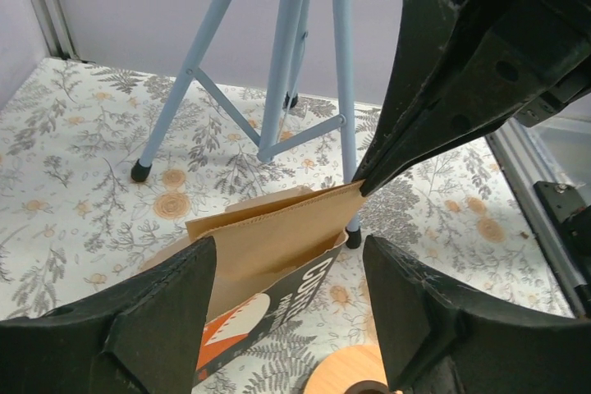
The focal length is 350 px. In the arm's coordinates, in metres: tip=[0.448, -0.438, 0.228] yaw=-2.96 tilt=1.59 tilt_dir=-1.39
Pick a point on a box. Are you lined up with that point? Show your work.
Box: at (256, 301)
Going straight down, the gripper lands at: (253, 379)
Offset right in the picture ~ -0.008 m
Offset up in the picture ~ 0.019 m
Picture right, in the arm's axes = (cos(yaw), sin(yaw)) = (cos(-2.96), sin(-2.96)) = (-0.984, -0.181)
Picture up, in the arm's axes = (-sin(yaw), cos(yaw)) = (0.181, -0.984)
Move = offset right * picture right + offset up * picture up = -0.008 * (-0.984, -0.181) + 0.019 * (0.181, -0.984) = (0.011, -0.017) m
Goal = tip + move = (0.448, -0.438) + (0.011, -0.017) = (0.459, -0.455) m
Distance to move = sqrt(0.011**2 + (-0.017)**2) = 0.02025 m
Lined up (within 0.02 m)? 0.02025 >= 0.02, so no
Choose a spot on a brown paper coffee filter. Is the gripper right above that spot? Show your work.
Brown paper coffee filter: at (350, 373)
Going straight down, the gripper lands at: (253, 379)
Offset right in the picture ~ 0.080 m
Offset up in the picture ~ 0.000 m
Picture right, in the arm's axes = (cos(yaw), sin(yaw)) = (cos(-2.96), sin(-2.96)) = (-0.984, -0.181)
Picture up, in the arm's axes = (-sin(yaw), cos(yaw)) = (0.181, -0.984)
Move = offset right * picture right + offset up * picture up = 0.080 * (-0.984, -0.181) + 0.000 * (0.181, -0.984) = (-0.079, -0.014) m
Goal = tip + move = (0.448, -0.438) + (-0.079, -0.014) = (0.369, -0.452) m
Distance to move = sqrt((-0.079)**2 + (-0.014)**2) = 0.080 m
Lined up (within 0.02 m)? 0.080 >= 0.02, so no
